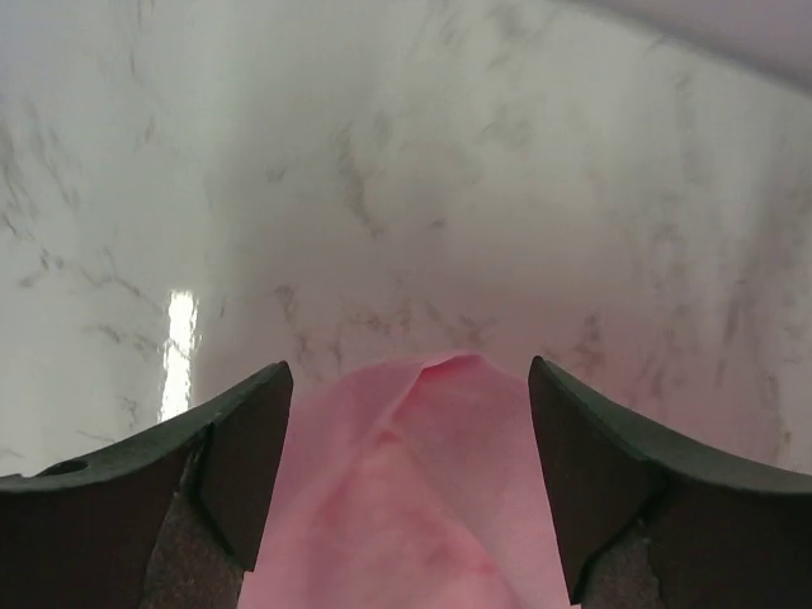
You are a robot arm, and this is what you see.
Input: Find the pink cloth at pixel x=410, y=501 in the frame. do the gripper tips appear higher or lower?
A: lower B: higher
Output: B: higher
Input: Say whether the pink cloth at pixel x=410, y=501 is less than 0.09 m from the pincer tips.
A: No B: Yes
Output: A: No
